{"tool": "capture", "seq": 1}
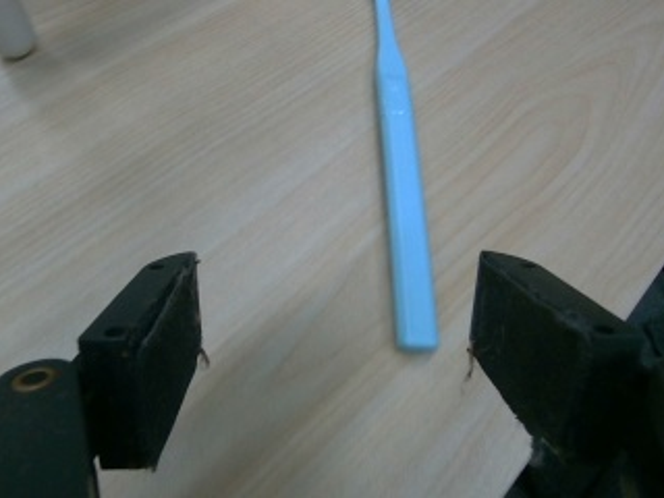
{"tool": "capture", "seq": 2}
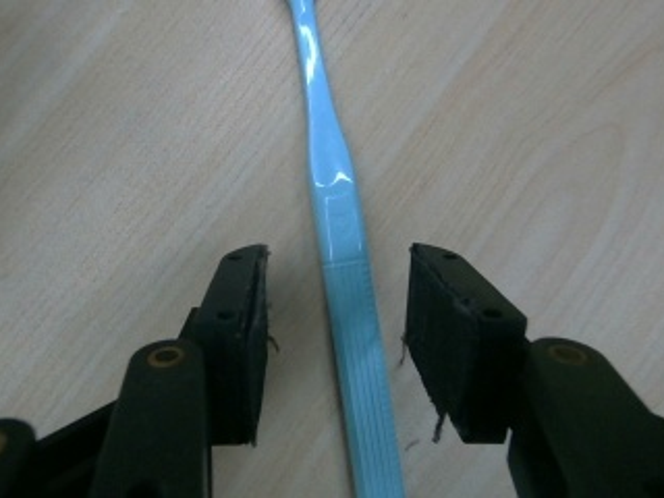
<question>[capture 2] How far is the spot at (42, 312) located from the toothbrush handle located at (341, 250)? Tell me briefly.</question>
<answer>~7.9 cm</answer>
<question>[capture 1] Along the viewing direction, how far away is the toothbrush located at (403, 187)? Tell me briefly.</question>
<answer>Roughly 15.5 cm from the viewpoint.</answer>
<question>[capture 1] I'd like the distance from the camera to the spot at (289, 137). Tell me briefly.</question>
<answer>I'd estimate 15.9 cm.</answer>
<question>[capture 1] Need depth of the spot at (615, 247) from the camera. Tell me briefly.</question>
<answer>Close to 16.5 cm.</answer>
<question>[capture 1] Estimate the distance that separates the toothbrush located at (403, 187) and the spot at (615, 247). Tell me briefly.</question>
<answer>Looks like 7.9 cm.</answer>
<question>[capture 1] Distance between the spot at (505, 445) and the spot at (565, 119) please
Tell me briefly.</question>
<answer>Estimated: 12.9 cm.</answer>
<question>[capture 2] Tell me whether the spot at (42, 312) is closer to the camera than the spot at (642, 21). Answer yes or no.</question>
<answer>yes</answer>
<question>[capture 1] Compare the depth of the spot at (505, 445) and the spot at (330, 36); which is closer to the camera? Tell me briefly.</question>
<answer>Going with the spot at (505, 445).</answer>
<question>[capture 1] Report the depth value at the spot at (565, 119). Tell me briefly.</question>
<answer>Around 18.6 cm.</answer>
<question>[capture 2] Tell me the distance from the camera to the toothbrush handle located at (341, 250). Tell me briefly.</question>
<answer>11.9 cm from the camera.</answer>
